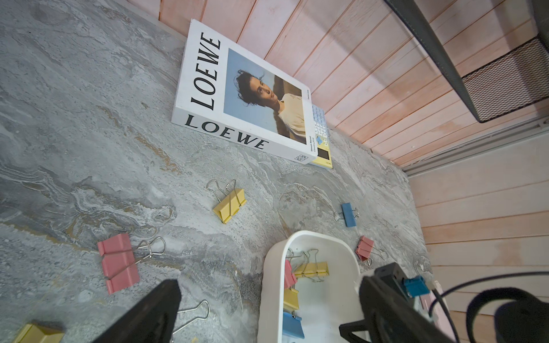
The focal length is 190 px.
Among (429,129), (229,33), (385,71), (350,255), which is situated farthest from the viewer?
(429,129)

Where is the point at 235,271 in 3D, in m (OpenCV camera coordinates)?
(-0.048, 0.126, 0.269)

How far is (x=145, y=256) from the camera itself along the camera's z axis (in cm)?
21.9

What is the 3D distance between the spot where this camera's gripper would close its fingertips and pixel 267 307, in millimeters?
184

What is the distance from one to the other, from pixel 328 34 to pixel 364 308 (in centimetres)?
42.5

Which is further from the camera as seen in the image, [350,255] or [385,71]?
[385,71]

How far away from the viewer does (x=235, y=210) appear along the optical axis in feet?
0.956

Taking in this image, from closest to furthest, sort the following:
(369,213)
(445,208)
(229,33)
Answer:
1. (229,33)
2. (369,213)
3. (445,208)

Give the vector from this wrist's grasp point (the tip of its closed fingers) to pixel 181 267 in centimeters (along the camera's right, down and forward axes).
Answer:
(-10.7, 5.5, 14.0)

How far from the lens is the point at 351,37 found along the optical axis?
1.227 ft

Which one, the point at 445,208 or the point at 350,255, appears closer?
the point at 350,255

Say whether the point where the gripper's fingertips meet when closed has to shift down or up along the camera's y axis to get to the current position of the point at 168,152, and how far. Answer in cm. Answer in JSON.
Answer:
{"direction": "up", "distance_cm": 8.1}

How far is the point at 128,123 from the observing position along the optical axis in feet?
0.832

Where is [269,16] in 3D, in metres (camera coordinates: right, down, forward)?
(0.000, -0.268, 0.346)

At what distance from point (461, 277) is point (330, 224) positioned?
532 mm

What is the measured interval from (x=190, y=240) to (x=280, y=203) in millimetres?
161

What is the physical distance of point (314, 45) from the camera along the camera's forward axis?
15.26 inches

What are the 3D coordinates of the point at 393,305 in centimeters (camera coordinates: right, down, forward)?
(4.7, 4.6, 7.2)

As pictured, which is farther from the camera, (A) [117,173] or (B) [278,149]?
(B) [278,149]

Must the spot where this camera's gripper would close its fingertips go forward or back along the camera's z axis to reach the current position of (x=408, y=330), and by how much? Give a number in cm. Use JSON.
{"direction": "back", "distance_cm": 3.1}

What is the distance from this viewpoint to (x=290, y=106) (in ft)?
1.274

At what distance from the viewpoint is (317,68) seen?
1.401 feet

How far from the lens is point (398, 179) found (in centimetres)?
66.7

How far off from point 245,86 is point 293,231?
0.254m

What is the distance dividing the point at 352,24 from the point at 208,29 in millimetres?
260

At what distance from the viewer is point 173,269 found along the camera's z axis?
0.230 meters

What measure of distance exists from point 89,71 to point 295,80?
346mm
